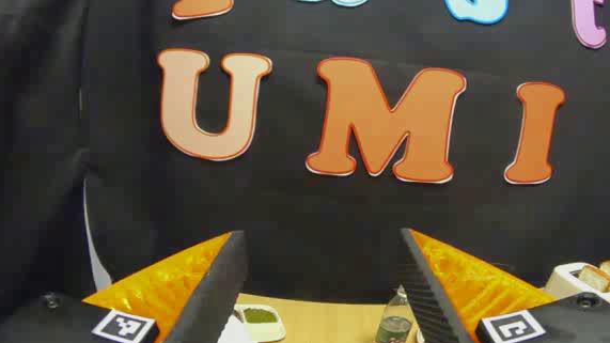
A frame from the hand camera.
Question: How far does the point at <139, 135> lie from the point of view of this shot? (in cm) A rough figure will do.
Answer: roughly 92 centimeters

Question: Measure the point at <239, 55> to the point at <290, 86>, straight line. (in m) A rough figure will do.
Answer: roughly 0.16 meters

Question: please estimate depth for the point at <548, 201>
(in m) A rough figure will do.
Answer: roughly 0.66 meters

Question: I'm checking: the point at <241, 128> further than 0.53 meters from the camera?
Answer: yep

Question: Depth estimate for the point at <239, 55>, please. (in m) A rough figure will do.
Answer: roughly 0.77 meters

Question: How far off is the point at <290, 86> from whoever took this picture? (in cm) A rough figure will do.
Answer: roughly 76 centimeters

